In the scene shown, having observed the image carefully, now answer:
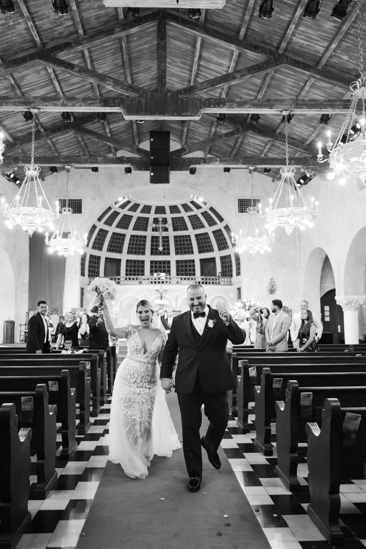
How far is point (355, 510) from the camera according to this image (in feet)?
11.8

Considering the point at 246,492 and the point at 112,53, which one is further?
the point at 112,53

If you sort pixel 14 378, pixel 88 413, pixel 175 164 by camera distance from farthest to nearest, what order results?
pixel 175 164 > pixel 88 413 > pixel 14 378

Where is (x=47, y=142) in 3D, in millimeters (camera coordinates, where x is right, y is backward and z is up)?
(-5163, -17625, 5044)

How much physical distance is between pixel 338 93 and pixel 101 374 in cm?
999

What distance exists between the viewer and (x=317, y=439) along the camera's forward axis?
3.45 metres

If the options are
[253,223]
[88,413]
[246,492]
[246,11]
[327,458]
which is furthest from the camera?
[253,223]

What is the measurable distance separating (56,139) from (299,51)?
32.7 ft

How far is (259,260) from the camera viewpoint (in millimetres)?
21547

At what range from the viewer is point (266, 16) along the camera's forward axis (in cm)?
852

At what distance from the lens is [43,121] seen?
52.0ft

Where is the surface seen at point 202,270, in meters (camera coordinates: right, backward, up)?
(1.09, -25.84, 0.25)

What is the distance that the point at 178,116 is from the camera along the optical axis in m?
11.2

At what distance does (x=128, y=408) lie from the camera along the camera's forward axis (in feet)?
15.2

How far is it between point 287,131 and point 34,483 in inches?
555

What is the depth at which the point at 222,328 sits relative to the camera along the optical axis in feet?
13.3

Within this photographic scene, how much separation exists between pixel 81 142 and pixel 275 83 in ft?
29.0

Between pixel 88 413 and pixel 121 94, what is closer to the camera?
pixel 88 413

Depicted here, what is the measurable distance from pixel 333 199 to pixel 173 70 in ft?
23.6

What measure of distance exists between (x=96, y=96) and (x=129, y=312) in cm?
1390

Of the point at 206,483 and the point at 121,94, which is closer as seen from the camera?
the point at 206,483

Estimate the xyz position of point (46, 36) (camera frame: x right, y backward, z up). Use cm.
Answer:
(-333, -1126, 579)

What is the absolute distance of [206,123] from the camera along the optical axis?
18.0m
